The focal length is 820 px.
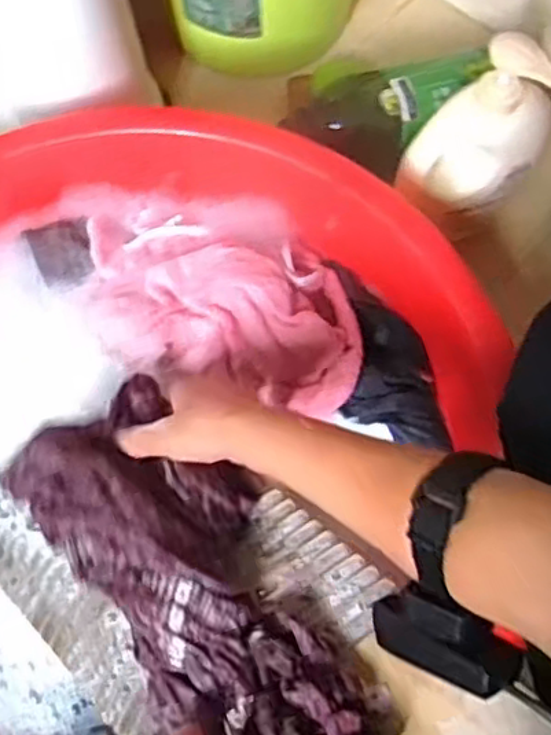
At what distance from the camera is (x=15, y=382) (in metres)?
0.684

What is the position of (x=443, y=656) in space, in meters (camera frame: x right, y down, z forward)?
(0.080, 0.138, 0.413)

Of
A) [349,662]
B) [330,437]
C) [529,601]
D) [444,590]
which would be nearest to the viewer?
[529,601]

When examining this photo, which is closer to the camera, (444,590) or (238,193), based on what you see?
(444,590)

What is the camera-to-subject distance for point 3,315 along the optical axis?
0.697m

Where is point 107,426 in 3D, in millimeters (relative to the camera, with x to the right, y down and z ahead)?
(-124, 42, 591)

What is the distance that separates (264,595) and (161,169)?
37.2cm

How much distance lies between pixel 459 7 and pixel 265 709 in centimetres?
77.3

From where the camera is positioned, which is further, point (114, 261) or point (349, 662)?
point (114, 261)

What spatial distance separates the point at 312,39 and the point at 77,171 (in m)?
0.331

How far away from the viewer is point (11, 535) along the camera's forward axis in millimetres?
639

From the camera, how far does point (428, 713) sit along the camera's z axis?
0.516 metres

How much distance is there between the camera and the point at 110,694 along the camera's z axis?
1.848 feet

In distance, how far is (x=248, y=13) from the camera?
78.1cm

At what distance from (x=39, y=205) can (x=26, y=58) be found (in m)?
0.139

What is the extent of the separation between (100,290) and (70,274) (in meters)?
0.032

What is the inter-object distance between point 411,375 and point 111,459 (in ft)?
0.801

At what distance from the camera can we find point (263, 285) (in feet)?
2.162

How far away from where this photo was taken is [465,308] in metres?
0.619

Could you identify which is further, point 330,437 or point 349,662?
point 349,662

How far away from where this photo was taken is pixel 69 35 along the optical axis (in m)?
0.675

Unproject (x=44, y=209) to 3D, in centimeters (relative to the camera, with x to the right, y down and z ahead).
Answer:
(-20.7, -14.2, 70.7)

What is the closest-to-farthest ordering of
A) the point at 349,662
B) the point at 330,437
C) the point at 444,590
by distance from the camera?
the point at 444,590 → the point at 330,437 → the point at 349,662
